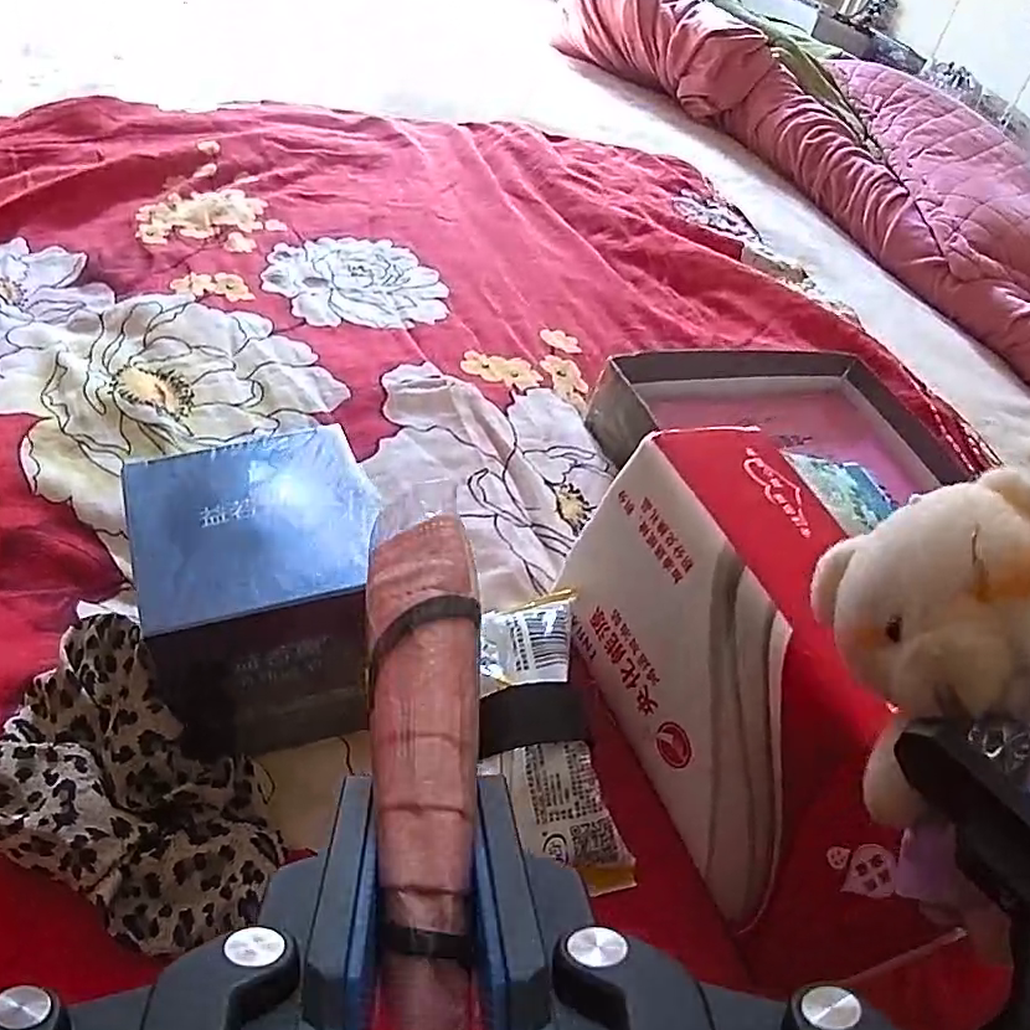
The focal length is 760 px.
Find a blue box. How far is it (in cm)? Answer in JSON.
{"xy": [252, 581], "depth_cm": 20.1}
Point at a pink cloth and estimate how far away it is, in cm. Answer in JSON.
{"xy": [423, 729], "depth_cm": 10.6}
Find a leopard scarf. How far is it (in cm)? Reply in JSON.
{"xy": [114, 802], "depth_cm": 19.7}
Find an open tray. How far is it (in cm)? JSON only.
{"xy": [748, 406], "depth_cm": 40.5}
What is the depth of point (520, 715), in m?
0.228
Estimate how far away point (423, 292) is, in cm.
41.5
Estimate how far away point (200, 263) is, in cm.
39.7
